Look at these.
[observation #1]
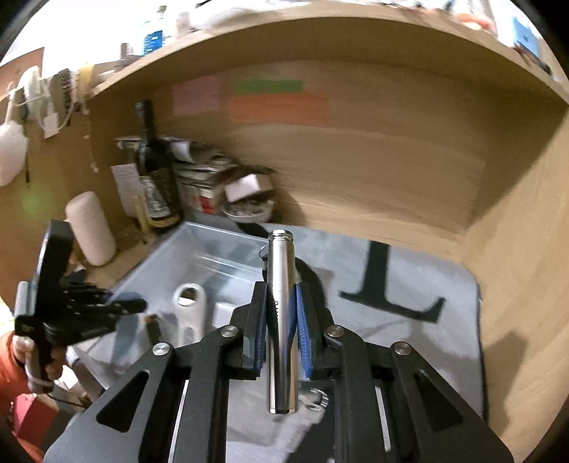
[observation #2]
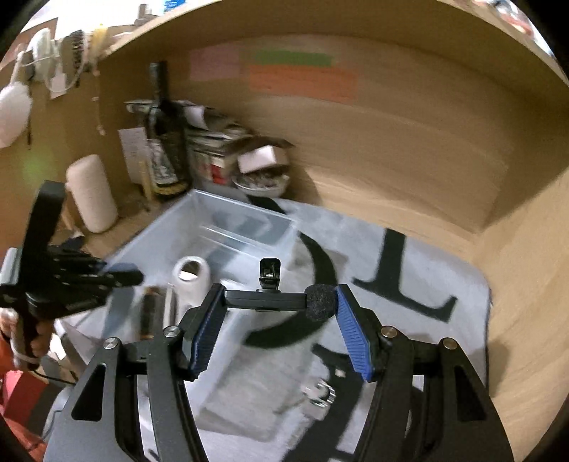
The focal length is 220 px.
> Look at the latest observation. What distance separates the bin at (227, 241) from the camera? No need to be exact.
324mm, roughly.
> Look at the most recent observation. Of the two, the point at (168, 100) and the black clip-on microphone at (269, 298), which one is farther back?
The point at (168, 100) is farther.
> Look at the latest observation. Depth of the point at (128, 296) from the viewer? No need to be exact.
The camera is 236mm from the point at (128, 296).
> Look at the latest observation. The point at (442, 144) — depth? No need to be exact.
That's 270mm.
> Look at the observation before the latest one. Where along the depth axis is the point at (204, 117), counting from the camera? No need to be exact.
Roughly 435mm from the viewpoint.
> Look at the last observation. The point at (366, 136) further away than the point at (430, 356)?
yep
